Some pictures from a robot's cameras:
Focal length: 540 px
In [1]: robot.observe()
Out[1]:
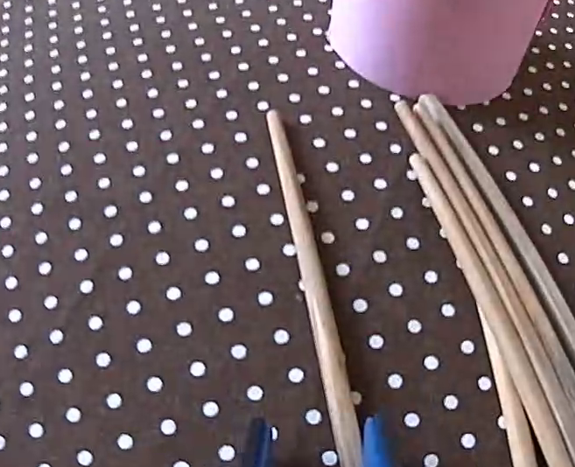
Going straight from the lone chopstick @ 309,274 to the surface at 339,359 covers 26 millimeters.
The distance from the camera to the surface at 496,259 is 147 millimeters.
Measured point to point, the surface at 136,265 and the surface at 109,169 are 40 millimeters apart.
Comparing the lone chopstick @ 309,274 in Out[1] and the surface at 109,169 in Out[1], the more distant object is the surface at 109,169 in Out[1].
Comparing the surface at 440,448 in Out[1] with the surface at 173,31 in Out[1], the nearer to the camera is the surface at 440,448 in Out[1].
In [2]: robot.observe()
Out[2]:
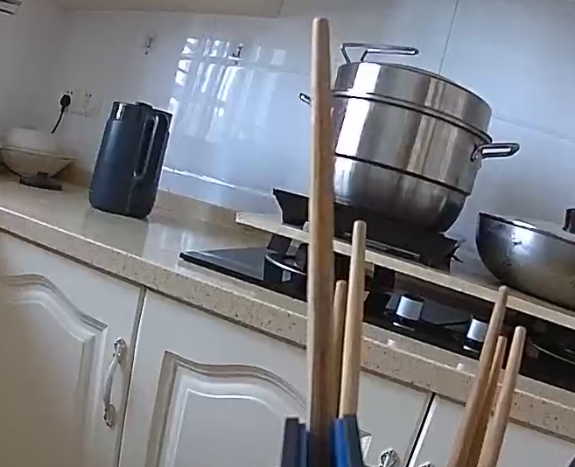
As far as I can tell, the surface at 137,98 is 1455 millimeters from the camera.
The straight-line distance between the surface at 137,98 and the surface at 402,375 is 1170 millimeters.
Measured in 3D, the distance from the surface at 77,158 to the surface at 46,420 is 928 millimeters.
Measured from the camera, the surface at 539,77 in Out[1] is 209 millimeters away.
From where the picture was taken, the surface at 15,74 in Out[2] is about 1429 millimeters away.
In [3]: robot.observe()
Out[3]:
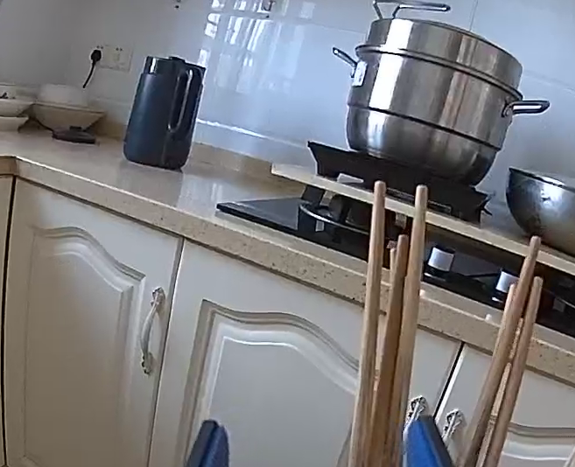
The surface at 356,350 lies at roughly 661 millimeters from the camera.
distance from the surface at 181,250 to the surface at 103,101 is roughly 1016 millimeters
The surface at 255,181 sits 1154 millimeters from the camera.
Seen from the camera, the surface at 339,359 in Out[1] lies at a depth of 136 millimeters.
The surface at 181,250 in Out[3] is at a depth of 752 millimeters.
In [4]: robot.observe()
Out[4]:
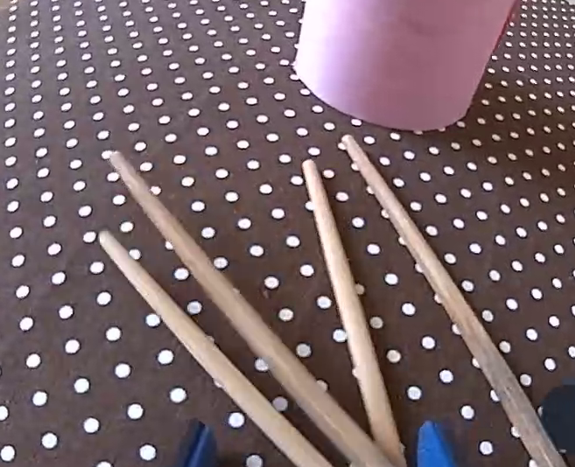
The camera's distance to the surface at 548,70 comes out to 272 millimeters.
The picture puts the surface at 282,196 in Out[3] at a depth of 1063 millimeters.
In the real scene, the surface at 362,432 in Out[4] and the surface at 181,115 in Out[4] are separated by 134 millimeters, point to point.
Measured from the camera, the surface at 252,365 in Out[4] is 140 millimeters away.
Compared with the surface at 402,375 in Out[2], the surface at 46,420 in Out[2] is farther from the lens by 234 millimeters.
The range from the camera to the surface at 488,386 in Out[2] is 184 millimeters.
